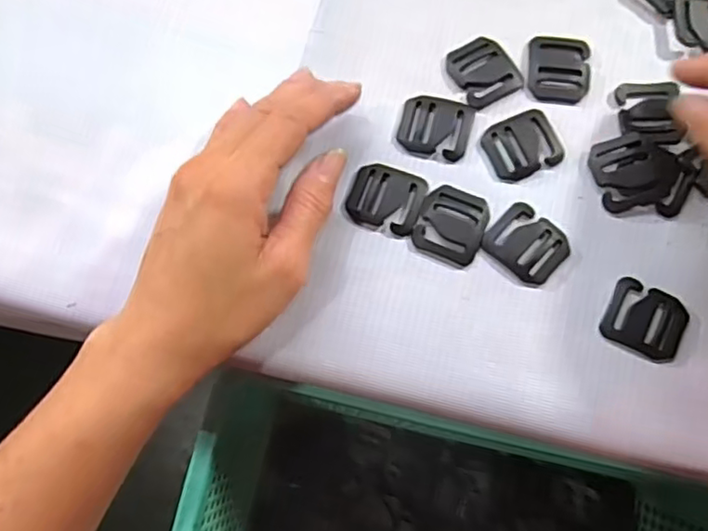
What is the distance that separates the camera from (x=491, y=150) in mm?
305

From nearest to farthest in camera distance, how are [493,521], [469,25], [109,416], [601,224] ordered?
[109,416] → [601,224] → [469,25] → [493,521]

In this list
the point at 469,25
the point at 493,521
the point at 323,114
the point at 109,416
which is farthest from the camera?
the point at 493,521

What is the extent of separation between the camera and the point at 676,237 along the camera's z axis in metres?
0.292

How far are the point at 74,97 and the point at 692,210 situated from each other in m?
0.315

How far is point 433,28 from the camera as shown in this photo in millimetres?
326

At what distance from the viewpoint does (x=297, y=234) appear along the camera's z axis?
25.6 centimetres

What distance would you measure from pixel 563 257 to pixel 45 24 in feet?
0.973

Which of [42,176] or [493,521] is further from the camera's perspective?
[493,521]

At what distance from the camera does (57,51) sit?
334 mm

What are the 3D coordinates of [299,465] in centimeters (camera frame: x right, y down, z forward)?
(-3.6, 13.3, 41.4)

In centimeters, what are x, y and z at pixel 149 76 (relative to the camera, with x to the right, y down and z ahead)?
(-10.9, -10.1, 33.2)

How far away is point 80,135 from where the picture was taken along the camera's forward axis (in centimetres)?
32.3

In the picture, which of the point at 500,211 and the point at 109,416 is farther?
the point at 500,211

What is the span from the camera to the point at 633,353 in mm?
278

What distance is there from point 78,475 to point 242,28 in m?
0.234

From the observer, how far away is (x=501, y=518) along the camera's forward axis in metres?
0.402

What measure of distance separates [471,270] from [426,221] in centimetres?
3.1

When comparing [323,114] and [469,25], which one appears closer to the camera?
[323,114]

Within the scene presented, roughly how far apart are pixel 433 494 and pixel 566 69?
276mm

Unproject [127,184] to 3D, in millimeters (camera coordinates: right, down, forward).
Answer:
(-113, -41, 313)

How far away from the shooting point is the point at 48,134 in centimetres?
32.3

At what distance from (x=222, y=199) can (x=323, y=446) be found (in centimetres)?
22.9
